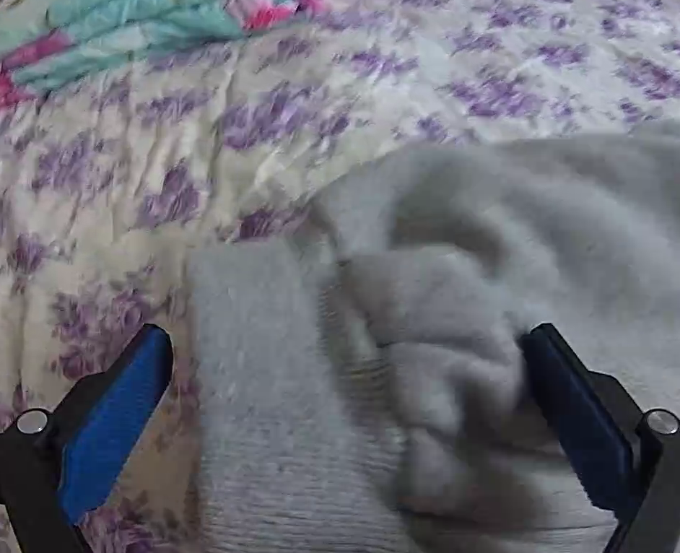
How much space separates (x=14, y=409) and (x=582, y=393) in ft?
0.749

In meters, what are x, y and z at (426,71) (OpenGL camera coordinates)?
(0.065, 0.151, -0.301)

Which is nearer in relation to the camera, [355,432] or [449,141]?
[355,432]

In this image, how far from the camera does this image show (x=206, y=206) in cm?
23.6

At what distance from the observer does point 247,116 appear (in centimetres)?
28.0

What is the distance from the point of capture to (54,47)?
343 millimetres

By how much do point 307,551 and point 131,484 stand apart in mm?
92

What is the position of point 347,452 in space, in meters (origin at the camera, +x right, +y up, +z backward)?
(0.002, -0.045, -0.108)

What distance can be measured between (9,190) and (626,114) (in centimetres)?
46.8

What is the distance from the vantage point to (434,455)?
10.8 centimetres

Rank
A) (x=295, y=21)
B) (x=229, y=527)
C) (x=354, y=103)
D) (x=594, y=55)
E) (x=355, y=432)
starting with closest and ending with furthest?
(x=229, y=527)
(x=355, y=432)
(x=354, y=103)
(x=594, y=55)
(x=295, y=21)

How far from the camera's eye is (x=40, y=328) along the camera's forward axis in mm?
189

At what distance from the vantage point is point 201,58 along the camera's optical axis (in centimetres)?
34.9

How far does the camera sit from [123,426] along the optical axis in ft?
0.302

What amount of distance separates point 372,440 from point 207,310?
61 millimetres

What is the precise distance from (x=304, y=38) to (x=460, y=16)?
160 millimetres

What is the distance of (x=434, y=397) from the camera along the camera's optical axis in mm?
113

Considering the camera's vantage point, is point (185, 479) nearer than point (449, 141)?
Yes

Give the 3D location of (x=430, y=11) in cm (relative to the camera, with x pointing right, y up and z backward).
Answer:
(9.0, 25.8, -37.4)

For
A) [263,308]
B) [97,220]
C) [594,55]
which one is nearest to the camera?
[263,308]

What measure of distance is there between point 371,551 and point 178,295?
0.487 feet

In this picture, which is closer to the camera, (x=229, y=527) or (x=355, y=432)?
(x=229, y=527)

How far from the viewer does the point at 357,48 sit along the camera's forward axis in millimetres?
315
